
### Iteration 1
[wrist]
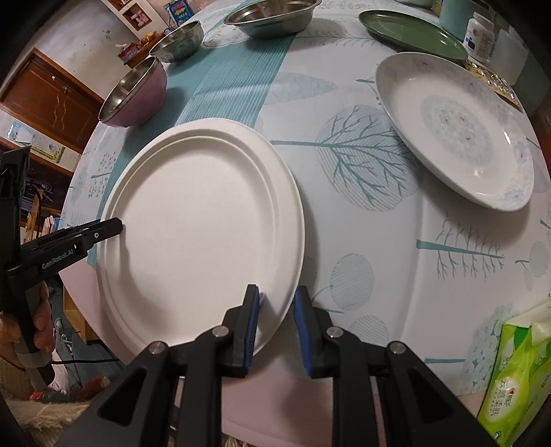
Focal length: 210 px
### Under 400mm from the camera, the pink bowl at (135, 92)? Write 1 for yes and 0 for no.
1


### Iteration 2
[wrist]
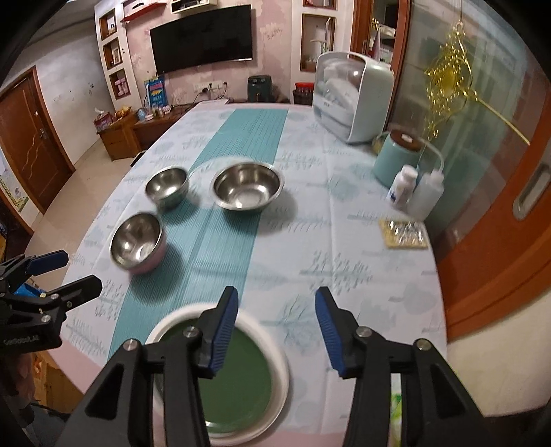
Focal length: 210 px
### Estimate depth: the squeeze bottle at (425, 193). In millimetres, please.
375mm

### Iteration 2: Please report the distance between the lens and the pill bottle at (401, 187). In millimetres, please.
403mm

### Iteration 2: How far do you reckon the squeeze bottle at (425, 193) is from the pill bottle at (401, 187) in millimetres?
61mm


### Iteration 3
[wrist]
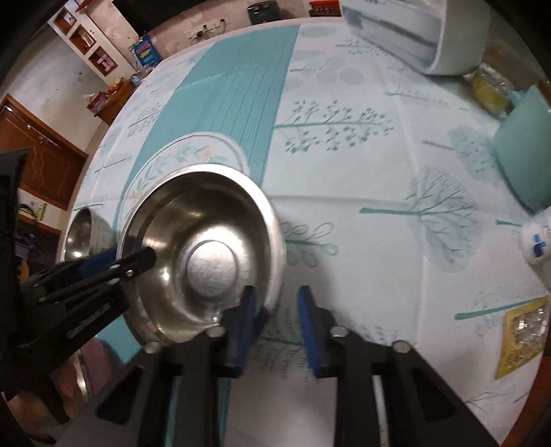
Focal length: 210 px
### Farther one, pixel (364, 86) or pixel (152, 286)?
pixel (364, 86)


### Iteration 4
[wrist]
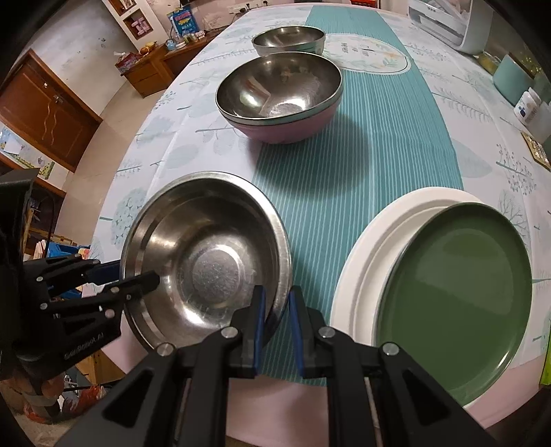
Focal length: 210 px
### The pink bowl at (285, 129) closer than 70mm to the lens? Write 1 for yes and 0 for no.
0

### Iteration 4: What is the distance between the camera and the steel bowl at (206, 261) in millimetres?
178mm

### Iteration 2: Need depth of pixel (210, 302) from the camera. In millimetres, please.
325mm

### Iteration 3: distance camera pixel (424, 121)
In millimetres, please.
168mm

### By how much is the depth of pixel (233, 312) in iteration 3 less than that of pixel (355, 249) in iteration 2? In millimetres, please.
290mm

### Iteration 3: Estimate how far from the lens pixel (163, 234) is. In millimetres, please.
172mm

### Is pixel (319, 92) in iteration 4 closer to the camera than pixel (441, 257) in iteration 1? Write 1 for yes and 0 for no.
0

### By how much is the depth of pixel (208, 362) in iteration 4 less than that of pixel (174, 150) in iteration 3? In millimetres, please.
185mm

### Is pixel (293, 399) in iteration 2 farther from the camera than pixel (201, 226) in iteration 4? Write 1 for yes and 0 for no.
1

